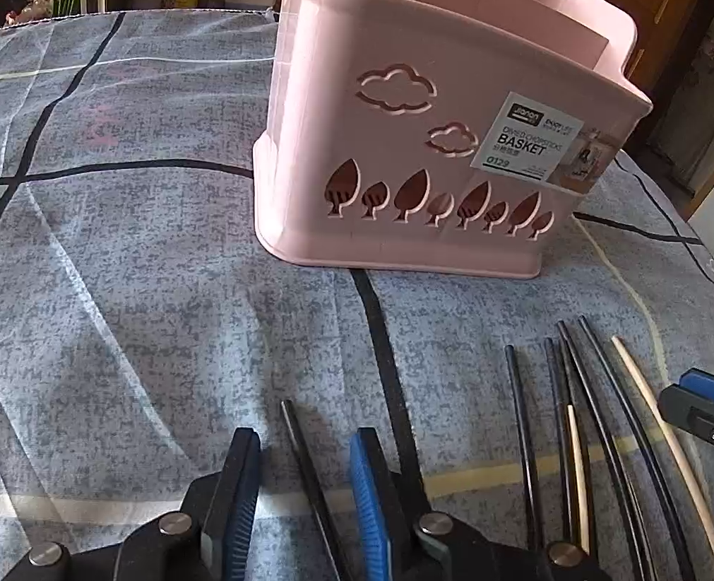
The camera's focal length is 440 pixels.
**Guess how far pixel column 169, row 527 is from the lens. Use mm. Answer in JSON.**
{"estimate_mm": 68}

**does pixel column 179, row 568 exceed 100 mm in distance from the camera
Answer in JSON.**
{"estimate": false}

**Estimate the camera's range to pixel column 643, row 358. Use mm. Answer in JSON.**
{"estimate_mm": 197}

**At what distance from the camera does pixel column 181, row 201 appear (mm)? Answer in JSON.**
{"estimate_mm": 177}

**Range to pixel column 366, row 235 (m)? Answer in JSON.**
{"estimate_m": 0.177}

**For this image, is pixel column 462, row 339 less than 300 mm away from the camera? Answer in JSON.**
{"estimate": true}

